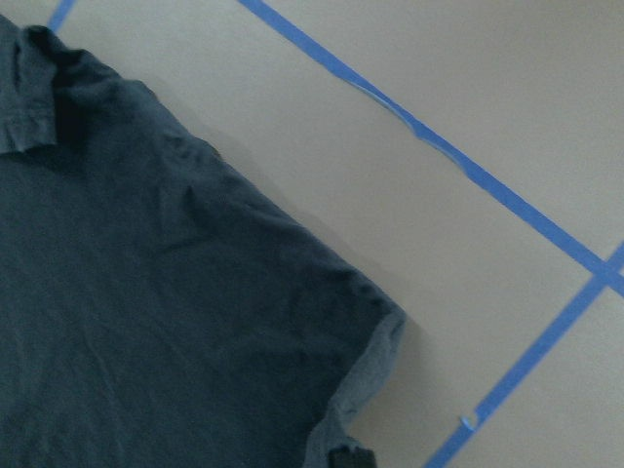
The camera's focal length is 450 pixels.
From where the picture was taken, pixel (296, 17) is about 302mm away.
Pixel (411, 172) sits 295mm from the camera.
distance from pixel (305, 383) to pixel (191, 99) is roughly 209mm
